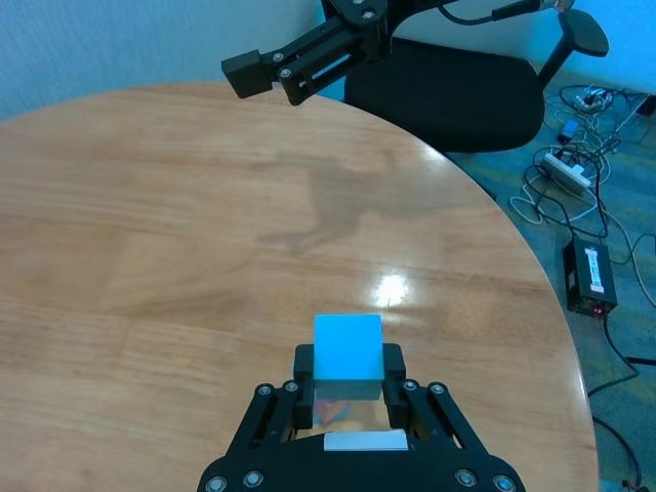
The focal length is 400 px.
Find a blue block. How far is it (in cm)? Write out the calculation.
Location: (350, 371)
Endpoints: (349, 314), (349, 399)
Apparent size = 399 - 314 = 85 px
Physical size ~ 3.7 cm
Depth = focal length * physical size / apparent size = 400 * 3.7 / 85 = 17.4 cm
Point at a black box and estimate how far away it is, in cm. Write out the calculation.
Location: (588, 274)
Endpoints: (584, 240), (594, 315)
Apparent size = sqrt((594 - 584)**2 + (315 - 240)**2) = 76 px
Physical size ~ 23.5 cm
Depth = focal length * physical size / apparent size = 400 * 23.5 / 76 = 123.7 cm
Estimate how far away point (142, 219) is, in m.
0.336
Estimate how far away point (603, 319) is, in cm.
115.0
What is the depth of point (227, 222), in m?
0.338
